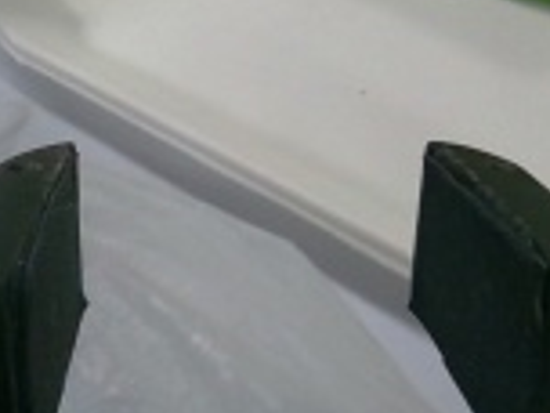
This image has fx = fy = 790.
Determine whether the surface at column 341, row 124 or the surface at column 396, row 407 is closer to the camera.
The surface at column 396, row 407.
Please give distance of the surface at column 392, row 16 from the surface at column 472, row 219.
167 mm.
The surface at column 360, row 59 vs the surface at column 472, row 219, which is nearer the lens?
The surface at column 472, row 219.
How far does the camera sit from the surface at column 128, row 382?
214 mm.
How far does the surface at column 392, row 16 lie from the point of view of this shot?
245 mm.
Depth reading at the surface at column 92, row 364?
218 mm.
